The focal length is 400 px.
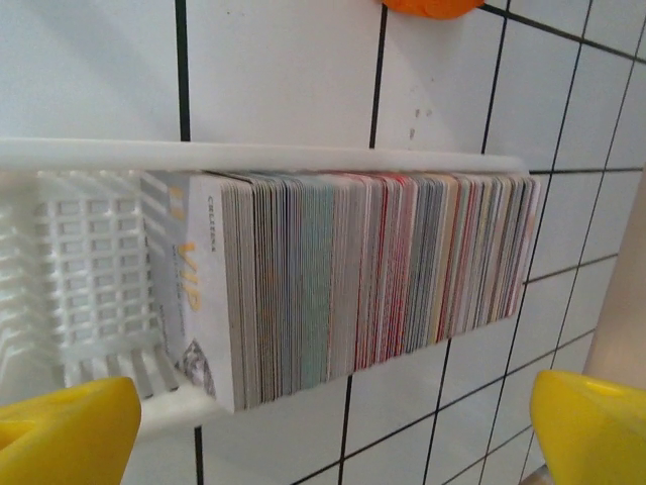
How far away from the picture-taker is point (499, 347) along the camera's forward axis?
366 millimetres

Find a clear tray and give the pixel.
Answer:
(92, 244)

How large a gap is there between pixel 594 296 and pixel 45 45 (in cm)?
54.4

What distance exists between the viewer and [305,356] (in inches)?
6.06

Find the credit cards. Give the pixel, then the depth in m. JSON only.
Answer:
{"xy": [373, 274], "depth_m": 0.162}

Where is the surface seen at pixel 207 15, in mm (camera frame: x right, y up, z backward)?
(-44, 89, -152)

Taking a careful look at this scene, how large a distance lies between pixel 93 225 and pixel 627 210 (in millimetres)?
524

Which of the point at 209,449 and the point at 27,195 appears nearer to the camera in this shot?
the point at 27,195

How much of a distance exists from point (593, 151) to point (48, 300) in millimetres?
422

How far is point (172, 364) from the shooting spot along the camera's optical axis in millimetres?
170

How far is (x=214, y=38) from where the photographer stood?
156mm

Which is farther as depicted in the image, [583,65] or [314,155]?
[583,65]

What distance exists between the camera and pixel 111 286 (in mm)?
158

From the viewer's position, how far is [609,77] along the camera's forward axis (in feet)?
1.109

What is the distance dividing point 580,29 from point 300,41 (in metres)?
0.245

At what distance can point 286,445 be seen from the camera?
0.800 feet

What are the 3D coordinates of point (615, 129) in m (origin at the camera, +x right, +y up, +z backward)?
(0.276, 0.110, -0.372)

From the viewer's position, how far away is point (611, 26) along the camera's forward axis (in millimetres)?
316

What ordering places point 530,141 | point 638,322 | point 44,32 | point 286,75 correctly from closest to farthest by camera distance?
point 44,32, point 286,75, point 530,141, point 638,322
